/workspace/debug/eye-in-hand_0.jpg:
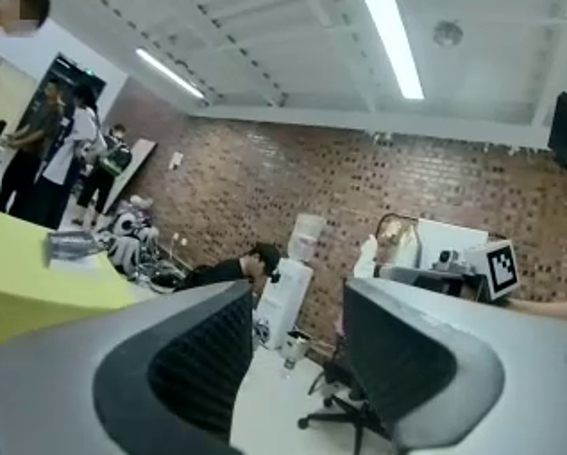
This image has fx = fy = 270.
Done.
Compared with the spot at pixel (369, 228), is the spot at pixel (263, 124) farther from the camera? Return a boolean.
true

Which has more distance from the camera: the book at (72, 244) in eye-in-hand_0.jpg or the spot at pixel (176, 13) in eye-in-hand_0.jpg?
the spot at pixel (176, 13) in eye-in-hand_0.jpg

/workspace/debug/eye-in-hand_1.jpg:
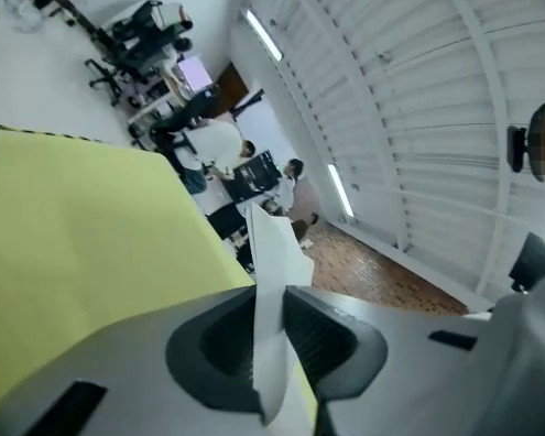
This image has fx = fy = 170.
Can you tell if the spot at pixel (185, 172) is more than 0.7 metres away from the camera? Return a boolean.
true

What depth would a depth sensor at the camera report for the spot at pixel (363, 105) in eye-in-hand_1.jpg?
1.73 metres

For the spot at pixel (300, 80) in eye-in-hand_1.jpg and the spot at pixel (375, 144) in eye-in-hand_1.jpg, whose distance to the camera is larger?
the spot at pixel (300, 80) in eye-in-hand_1.jpg

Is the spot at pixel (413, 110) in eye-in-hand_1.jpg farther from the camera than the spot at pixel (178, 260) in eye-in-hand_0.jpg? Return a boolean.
false

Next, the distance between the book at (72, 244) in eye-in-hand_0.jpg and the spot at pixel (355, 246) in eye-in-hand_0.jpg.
2.36 metres

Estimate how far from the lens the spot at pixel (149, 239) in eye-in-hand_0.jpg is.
4.03 metres

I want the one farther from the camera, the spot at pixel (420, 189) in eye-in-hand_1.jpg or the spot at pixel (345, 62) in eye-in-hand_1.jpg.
the spot at pixel (420, 189) in eye-in-hand_1.jpg

